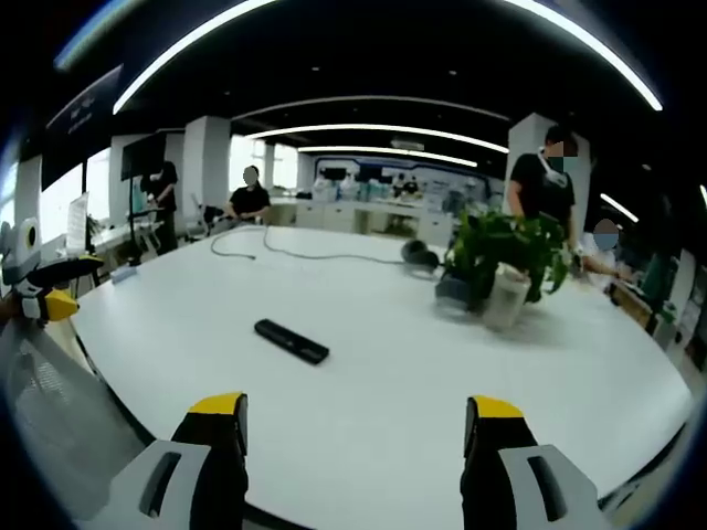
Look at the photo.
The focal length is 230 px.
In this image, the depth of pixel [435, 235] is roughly 101.6 in.
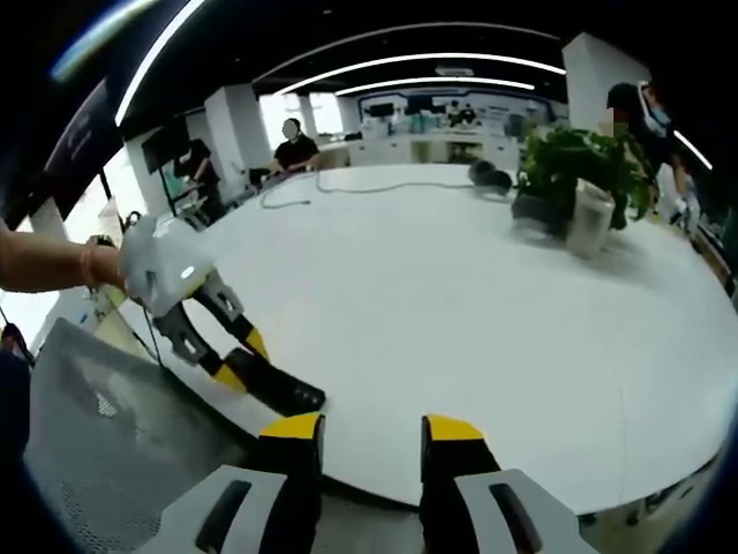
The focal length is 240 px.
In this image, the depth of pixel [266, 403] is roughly 8.9 in.
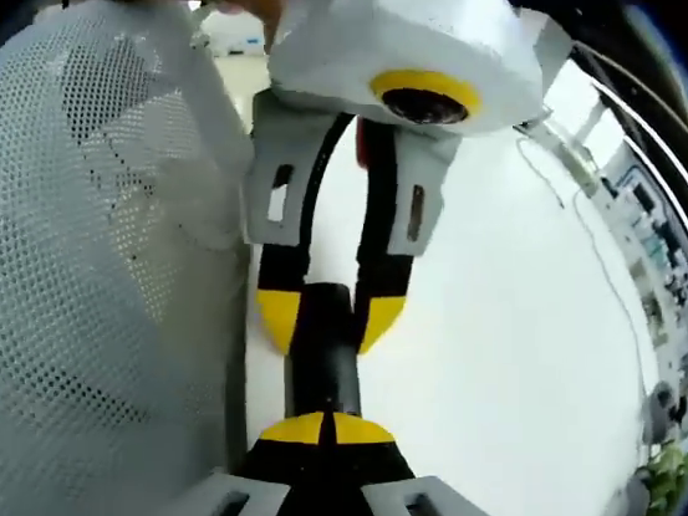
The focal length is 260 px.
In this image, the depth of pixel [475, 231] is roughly 10.5 in.
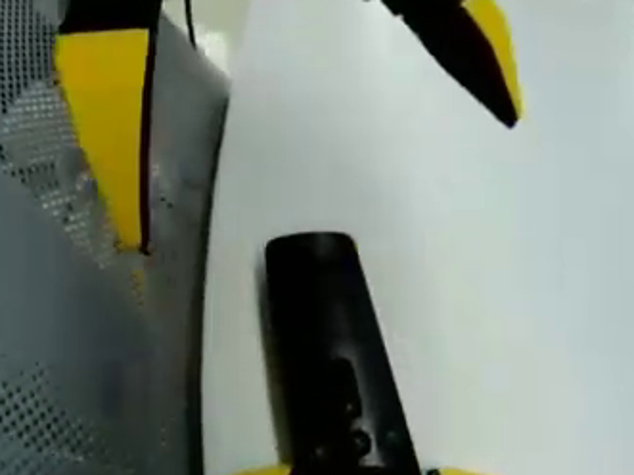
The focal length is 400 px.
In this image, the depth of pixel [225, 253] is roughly 7.0 in.
